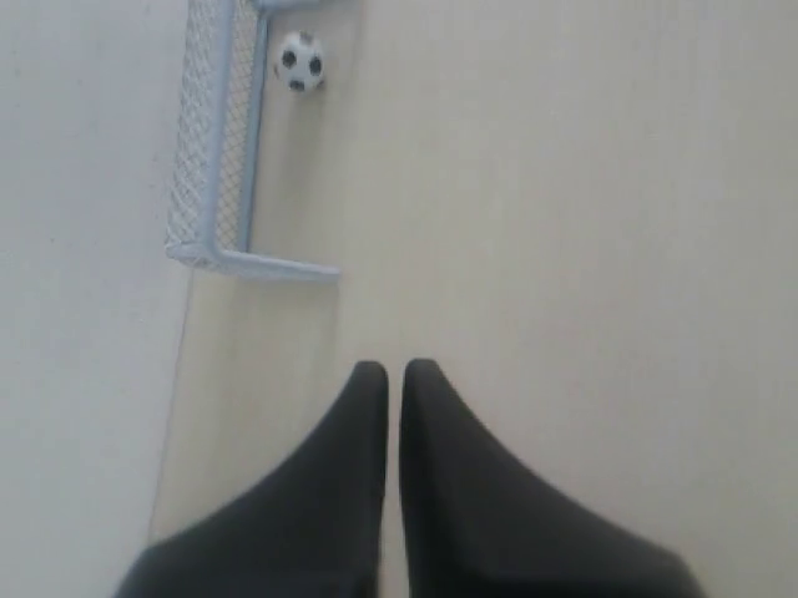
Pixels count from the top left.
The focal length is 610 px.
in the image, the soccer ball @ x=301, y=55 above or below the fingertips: above
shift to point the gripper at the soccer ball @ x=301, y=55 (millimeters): 71 to the left, 62 up
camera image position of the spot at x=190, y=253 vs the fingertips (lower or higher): higher
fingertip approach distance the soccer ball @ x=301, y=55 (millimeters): 375
